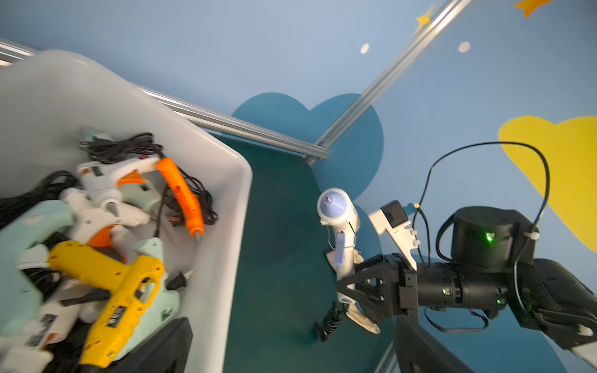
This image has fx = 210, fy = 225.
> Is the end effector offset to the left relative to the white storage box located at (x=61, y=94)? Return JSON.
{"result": false}
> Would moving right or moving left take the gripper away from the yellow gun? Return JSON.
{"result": "right"}
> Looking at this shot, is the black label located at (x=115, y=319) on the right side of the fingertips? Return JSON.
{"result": false}
